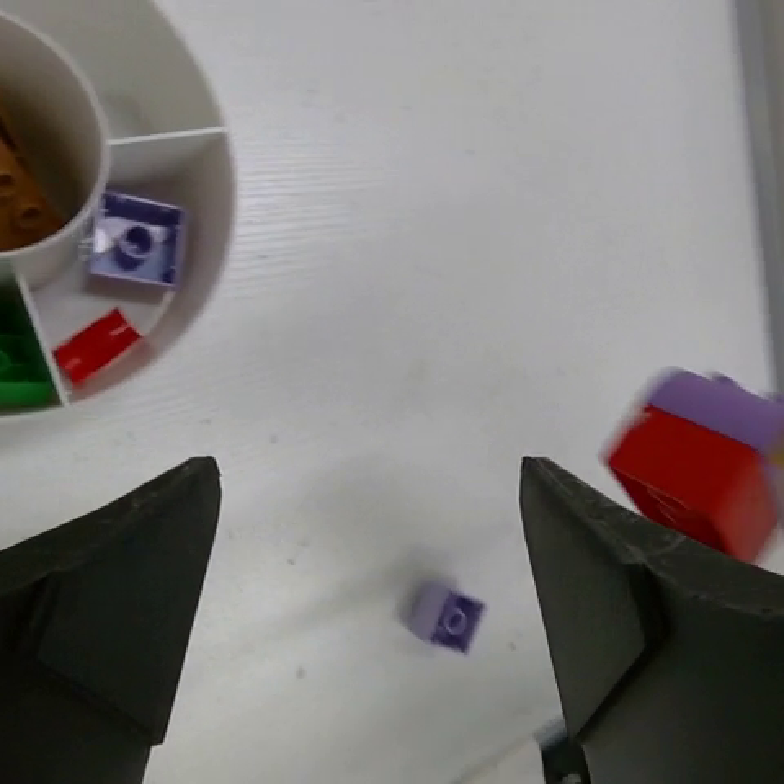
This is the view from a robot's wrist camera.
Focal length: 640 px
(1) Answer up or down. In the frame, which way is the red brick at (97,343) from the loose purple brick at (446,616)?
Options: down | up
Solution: up
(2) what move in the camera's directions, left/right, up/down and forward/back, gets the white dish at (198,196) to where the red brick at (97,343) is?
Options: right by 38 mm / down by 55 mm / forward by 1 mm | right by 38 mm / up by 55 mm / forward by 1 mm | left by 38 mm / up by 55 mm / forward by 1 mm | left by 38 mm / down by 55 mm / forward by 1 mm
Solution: left by 38 mm / down by 55 mm / forward by 1 mm
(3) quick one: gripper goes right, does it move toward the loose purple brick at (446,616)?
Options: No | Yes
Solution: Yes
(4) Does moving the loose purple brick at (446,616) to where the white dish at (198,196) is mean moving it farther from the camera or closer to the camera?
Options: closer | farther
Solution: closer
